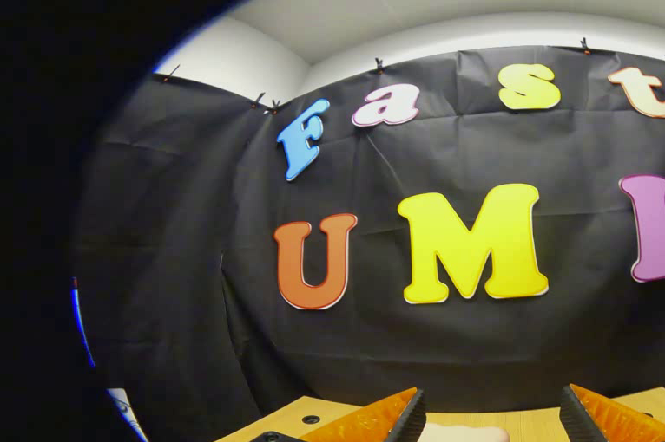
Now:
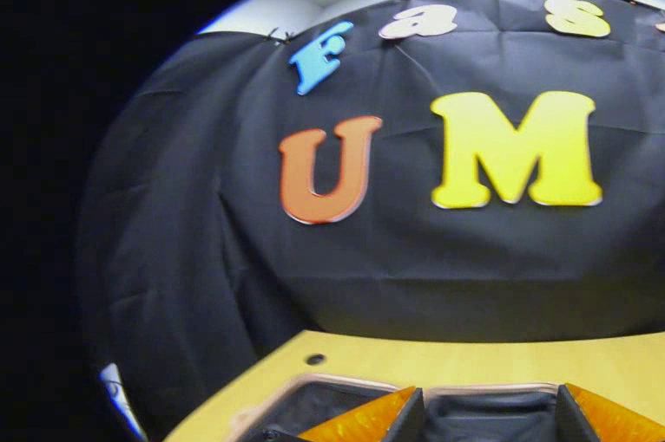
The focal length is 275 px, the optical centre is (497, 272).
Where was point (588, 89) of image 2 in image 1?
[535, 175]
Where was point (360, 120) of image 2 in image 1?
[340, 216]
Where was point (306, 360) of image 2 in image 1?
[303, 419]
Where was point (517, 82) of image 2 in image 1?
[470, 177]
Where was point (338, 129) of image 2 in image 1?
[322, 224]
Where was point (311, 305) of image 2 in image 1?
[307, 376]
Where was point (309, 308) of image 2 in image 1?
[306, 379]
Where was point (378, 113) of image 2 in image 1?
[354, 210]
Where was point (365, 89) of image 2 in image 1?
[343, 183]
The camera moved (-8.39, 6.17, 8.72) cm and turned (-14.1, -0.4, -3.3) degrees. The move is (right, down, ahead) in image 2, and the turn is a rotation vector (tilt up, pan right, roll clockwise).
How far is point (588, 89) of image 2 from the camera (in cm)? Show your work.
In image 1: (535, 175)
Lens distortion: too large to triangulate
Estimated depth ≈ 44.9 cm
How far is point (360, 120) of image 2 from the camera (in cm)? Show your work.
In image 1: (340, 216)
Lens distortion: too large to triangulate
Estimated depth ≈ 48.4 cm
